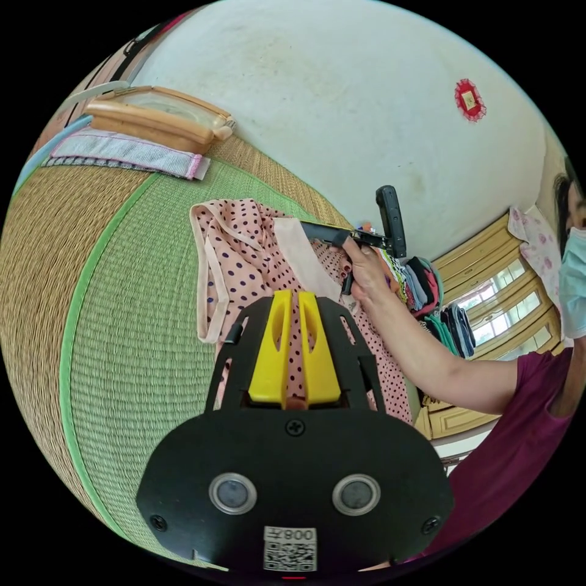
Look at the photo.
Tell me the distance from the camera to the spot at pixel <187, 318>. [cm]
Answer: 18.2
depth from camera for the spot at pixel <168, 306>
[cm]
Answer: 17.0
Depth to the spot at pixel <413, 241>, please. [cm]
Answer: 137.4
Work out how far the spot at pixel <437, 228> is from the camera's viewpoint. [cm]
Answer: 122.4
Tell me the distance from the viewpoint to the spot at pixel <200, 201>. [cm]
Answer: 26.8
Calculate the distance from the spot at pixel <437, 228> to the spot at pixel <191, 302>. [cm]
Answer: 193.8
